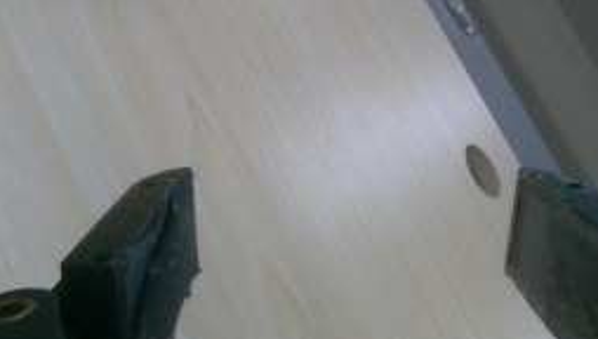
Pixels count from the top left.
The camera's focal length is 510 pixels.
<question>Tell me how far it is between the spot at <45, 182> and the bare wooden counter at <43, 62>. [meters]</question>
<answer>0.055 meters.</answer>
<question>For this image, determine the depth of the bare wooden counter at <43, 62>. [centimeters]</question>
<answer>21.5 centimeters.</answer>
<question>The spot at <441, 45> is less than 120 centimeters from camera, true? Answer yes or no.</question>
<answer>Yes.</answer>
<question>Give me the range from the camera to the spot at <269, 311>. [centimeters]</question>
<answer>23.8 centimeters.</answer>
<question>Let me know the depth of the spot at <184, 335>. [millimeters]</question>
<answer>206 millimeters.</answer>
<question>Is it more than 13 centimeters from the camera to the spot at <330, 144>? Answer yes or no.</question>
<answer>Yes.</answer>
